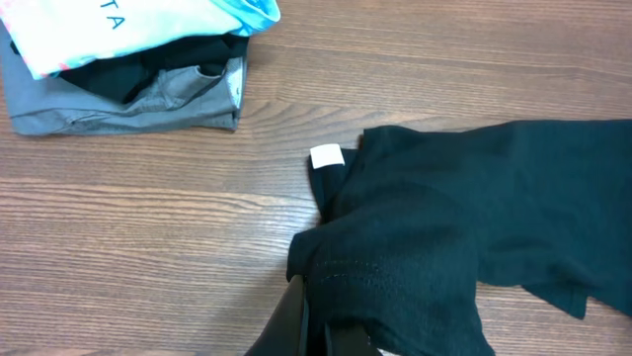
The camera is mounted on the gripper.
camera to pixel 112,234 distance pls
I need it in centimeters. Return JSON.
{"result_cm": 33.8}
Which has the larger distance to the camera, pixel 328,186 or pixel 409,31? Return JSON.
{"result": "pixel 409,31"}
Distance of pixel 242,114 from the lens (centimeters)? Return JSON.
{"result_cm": 39.9}
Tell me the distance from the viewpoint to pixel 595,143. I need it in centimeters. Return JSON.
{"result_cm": 40.0}
